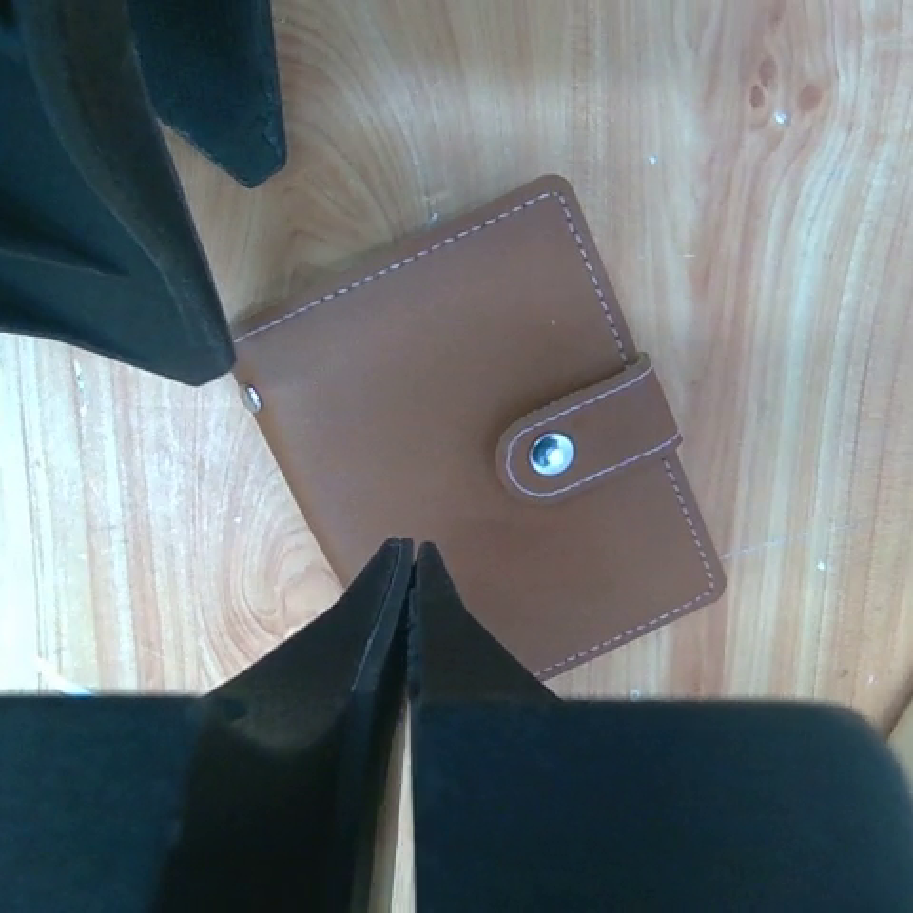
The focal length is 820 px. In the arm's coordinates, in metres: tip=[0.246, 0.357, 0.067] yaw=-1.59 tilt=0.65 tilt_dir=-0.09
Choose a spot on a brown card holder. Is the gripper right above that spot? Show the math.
Brown card holder: pixel (457, 352)
Going straight down, the gripper lands at: (408, 505)
Gap right in the image ≈ 0.010 m
Gap up in the image ≈ 0.034 m
Image right, in the arm's axes = (cos(yaw), sin(yaw)) = (cos(-1.59), sin(-1.59)) = (-0.019, -1.000)
Image up, in the arm's axes = (-sin(yaw), cos(yaw)) = (1.000, -0.019)
Move = gap right × image right + gap up × image up = 0.010 × (-0.019, -1.000) + 0.034 × (1.000, -0.019) = (0.034, -0.011) m
Target = tip + move = (0.246, 0.357) + (0.034, -0.011) = (0.280, 0.346) m
Length of the move = √(0.034² + (-0.011)²) = 0.036 m
Lined up (within 0.02 m)? 0.036 ≥ 0.02, so no
